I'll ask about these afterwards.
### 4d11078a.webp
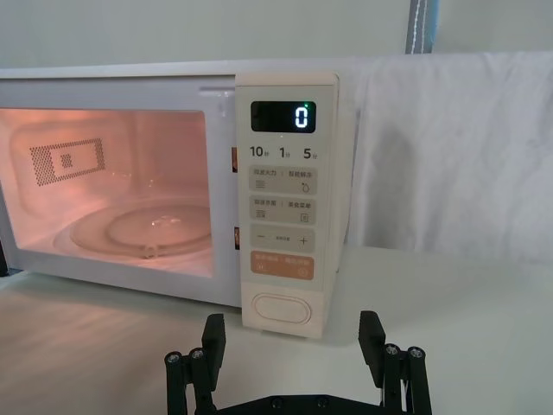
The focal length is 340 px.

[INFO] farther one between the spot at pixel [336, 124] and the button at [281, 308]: button at [281, 308]
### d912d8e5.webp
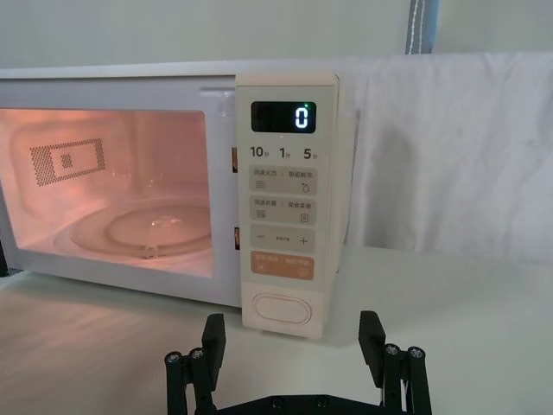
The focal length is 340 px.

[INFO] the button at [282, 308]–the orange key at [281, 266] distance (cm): 4
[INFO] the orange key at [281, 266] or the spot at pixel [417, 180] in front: orange key at [281, 266]
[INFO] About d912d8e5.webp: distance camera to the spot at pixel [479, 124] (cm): 55
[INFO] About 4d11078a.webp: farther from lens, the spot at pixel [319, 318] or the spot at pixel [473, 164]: spot at pixel [473, 164]
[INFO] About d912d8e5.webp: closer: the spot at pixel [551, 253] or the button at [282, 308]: button at [282, 308]
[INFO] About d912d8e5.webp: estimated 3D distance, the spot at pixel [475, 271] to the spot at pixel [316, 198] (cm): 34
